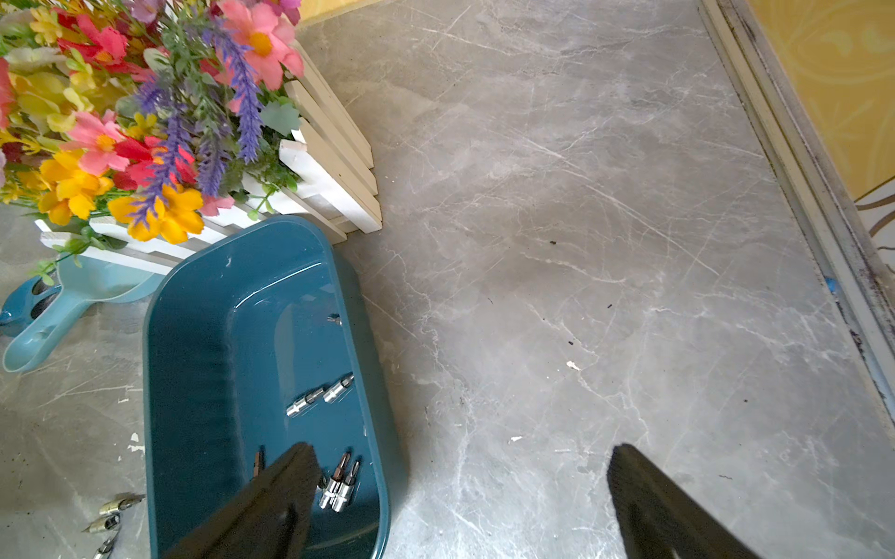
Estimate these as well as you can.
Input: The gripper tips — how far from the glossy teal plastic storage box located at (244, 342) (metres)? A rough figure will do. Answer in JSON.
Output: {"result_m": 0.29}
